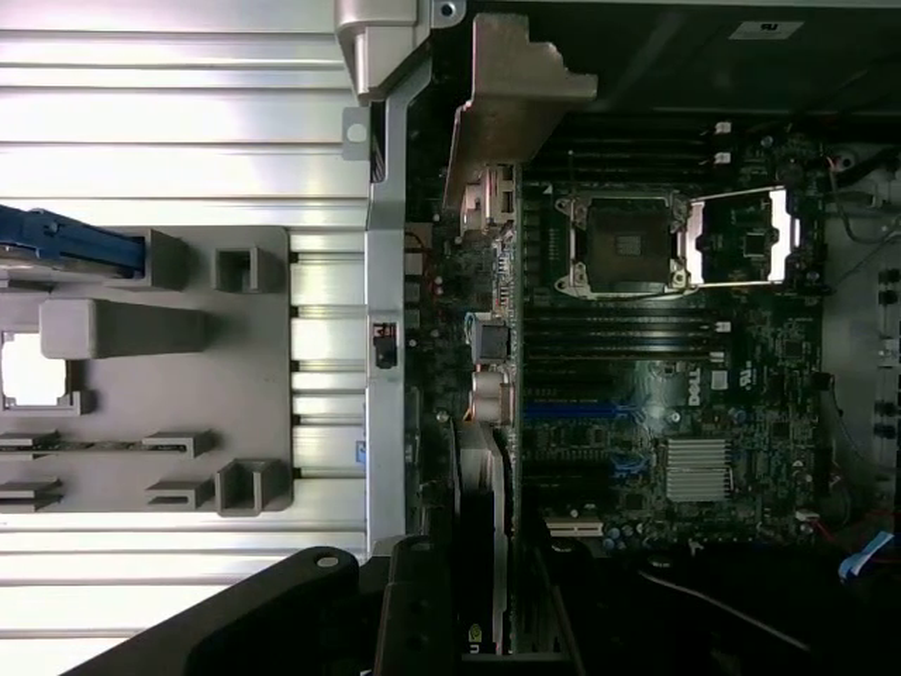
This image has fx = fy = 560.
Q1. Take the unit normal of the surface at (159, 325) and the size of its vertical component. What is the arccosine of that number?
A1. 82°

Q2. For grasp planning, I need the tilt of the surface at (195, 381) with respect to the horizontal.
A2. 3°

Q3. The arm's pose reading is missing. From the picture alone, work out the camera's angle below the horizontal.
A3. 88°

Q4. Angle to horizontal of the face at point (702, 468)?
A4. 3°

